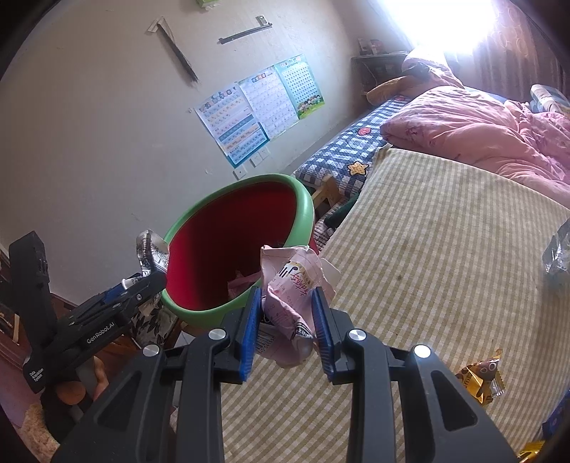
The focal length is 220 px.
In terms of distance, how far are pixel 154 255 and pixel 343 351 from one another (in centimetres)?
18.7

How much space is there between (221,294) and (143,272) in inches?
8.72

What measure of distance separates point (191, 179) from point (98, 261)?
89.9cm

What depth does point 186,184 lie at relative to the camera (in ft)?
4.497

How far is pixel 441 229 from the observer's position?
200 millimetres

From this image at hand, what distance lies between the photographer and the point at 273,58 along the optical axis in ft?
4.331

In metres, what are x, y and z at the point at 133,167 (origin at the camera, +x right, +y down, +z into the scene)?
(-0.948, -0.461, 1.087)

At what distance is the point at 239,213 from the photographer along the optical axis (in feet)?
1.235

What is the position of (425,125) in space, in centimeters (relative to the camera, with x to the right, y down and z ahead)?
(55.6, -45.4, 64.3)

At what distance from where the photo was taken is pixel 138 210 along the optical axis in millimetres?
1215

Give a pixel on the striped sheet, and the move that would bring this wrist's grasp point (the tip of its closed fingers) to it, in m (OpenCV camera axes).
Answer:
(445, 249), offset (0.169, -0.027, 0.056)

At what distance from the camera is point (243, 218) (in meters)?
0.382

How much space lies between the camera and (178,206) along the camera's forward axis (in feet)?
4.580

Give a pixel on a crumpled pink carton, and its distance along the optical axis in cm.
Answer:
[296,285], 11.1 cm

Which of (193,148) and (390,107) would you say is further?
(193,148)

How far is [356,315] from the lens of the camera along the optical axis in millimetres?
190

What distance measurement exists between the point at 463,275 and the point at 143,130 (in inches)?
60.54

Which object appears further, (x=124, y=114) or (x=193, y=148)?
(x=193, y=148)

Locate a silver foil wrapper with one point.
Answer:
(558, 255)

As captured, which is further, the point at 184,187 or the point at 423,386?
the point at 184,187
